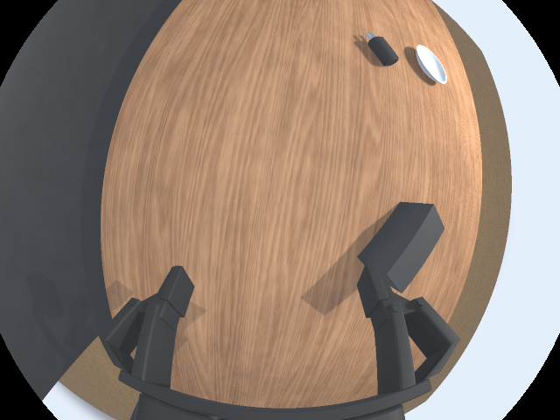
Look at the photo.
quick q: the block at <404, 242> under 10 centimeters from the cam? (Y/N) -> N
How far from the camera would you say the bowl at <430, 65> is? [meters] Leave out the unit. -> 0.200
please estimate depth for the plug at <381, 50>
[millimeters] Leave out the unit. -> 166
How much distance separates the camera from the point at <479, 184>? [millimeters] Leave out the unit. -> 241
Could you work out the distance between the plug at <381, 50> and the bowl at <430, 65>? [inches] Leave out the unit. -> 6.3
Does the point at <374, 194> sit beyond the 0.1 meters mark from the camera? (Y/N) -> Y
